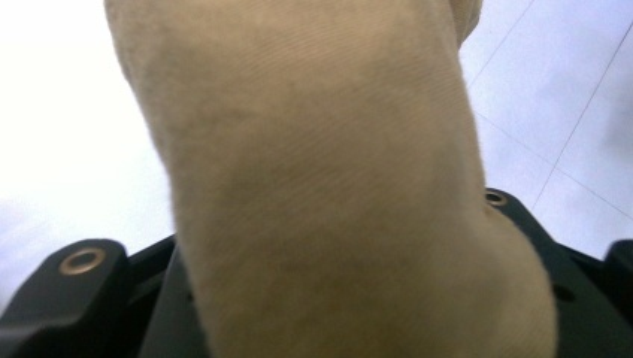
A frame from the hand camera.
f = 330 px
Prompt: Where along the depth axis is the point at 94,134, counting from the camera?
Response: Looks like 23.1cm.

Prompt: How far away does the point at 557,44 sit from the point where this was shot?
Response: Somewhere near 31.0cm.

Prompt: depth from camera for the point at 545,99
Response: Close to 28.6cm.

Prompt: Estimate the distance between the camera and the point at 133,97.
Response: Roughly 24.4cm from the viewpoint.

